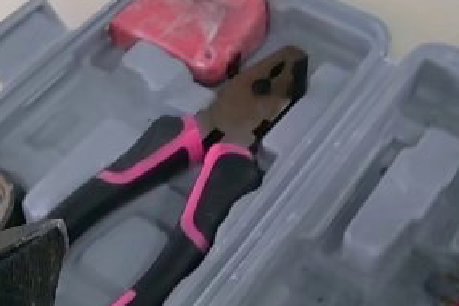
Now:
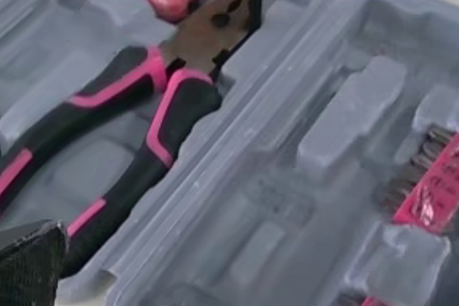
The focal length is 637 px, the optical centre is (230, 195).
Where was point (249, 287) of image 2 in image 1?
out of view
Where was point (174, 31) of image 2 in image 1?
[212, 98]
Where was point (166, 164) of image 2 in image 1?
[201, 250]
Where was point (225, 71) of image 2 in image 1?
[266, 144]
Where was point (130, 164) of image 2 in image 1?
[164, 247]
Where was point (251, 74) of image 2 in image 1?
[294, 148]
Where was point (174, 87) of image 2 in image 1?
[211, 163]
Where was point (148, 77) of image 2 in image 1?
[184, 151]
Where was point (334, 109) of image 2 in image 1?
[385, 190]
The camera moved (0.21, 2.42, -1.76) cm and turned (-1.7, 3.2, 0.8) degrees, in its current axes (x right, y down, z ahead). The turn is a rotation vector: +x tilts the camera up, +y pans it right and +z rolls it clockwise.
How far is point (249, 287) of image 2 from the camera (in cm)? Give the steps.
Same point in image 1: out of view, so can't triangulate
Estimated depth ≈ 21.7 cm
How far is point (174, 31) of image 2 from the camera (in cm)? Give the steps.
Same point in image 1: (212, 98)
Lens distortion: small
Corrected for the turn = (212, 98) rotated by (1.7, -3.2, -0.8) degrees = (175, 79)
Disparity in y = 79 - 31 = 48 px
Pixels from centre = 79 - 195 = -116 px
Depth = (focal length × move down - pixels from centre × move ahead) / disparity = (637 × 2.42 - (-116) × (-1.76)) / 48 = (1541.54 - 204.16) / 48 = 1337.38 / 48 = 27.9 cm
